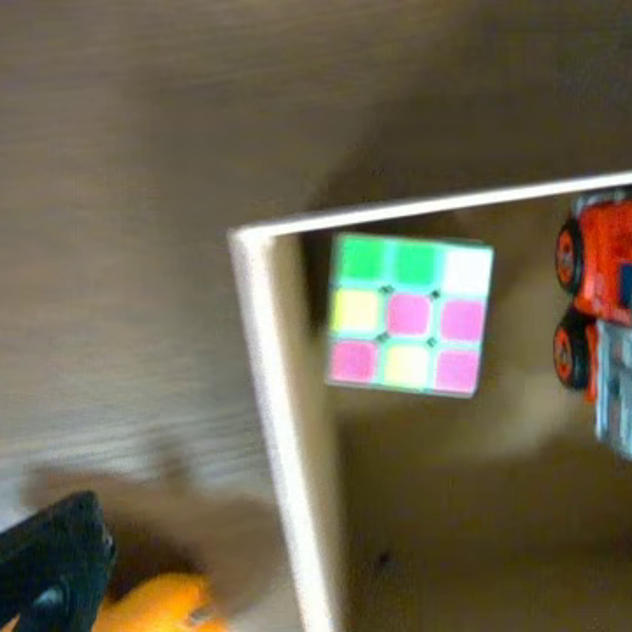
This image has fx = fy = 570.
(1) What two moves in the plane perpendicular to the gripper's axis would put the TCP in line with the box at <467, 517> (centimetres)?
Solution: Right: 4.1 centimetres; down: 14.6 centimetres
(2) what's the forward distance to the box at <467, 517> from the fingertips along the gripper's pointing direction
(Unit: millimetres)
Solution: ~145 millimetres
